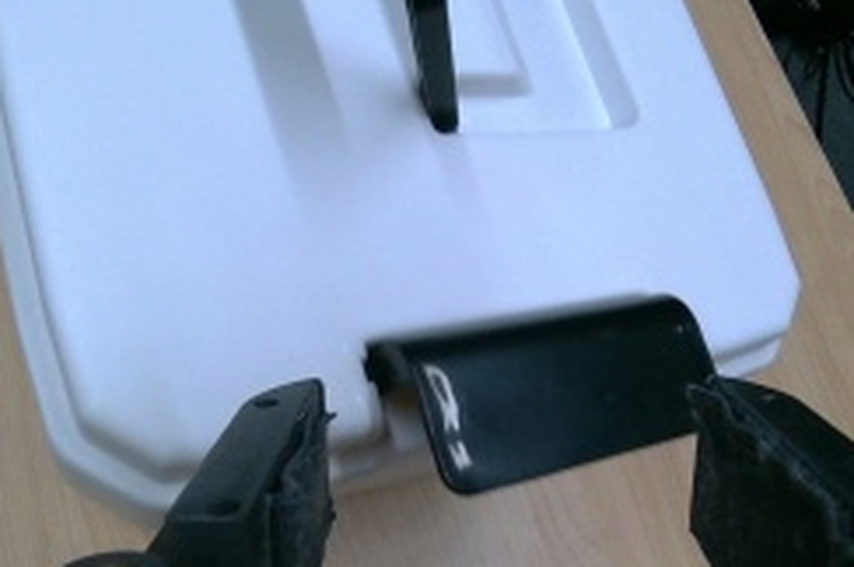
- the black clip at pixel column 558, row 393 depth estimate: 14.1 cm
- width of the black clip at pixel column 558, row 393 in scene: 2.9 cm
